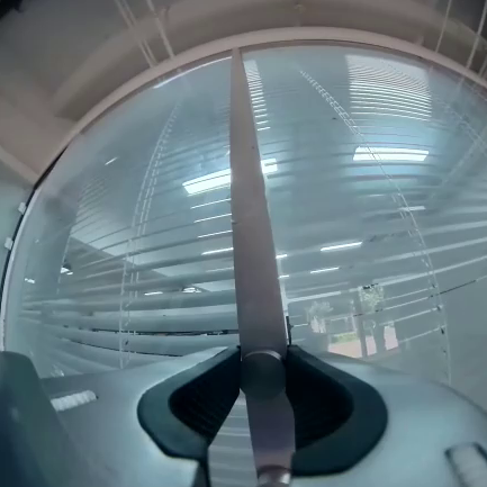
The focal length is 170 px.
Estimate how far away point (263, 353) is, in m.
0.095
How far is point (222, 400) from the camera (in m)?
0.073
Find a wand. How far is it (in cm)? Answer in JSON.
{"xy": [250, 264], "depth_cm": 11.6}
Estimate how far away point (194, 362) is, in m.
0.069
